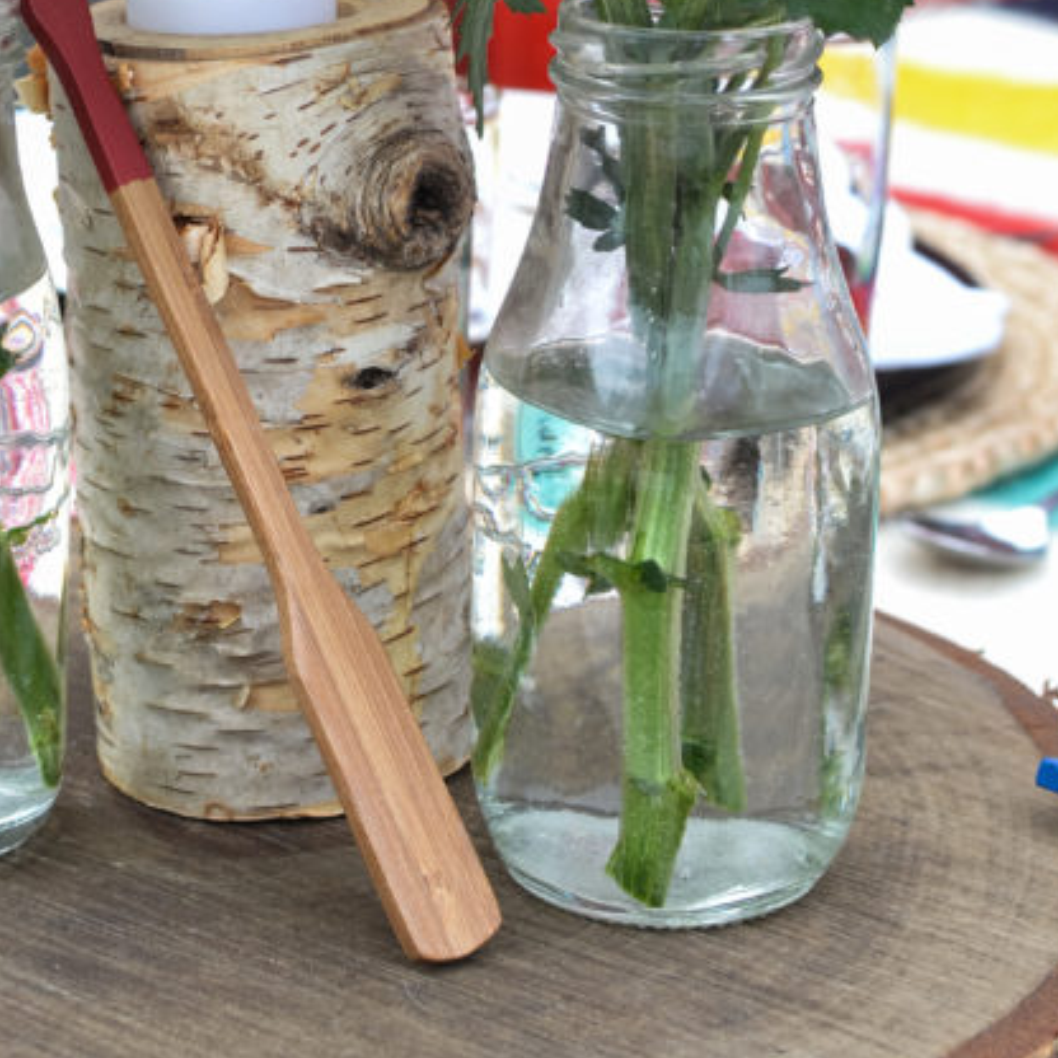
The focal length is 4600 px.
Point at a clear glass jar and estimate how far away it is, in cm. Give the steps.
Location: (675, 489)
Opposite edges: (667, 919), (682, 36)
Size in the image = √((682 - 667)² + (919 - 36)²) = 883 px
Actual size ≈ 14.7 cm
Distance = focal length · actual size / size in the image = 4600 · 14.7 / 883 = 76.6 cm
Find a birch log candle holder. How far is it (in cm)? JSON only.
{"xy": [316, 362], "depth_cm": 81.5}
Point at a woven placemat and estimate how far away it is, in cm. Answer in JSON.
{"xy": [1010, 380], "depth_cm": 114.0}
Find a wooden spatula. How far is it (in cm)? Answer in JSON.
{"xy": [298, 578], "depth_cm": 78.3}
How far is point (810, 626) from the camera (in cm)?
77.5
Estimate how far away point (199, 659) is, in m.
0.822
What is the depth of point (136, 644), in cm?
82.8
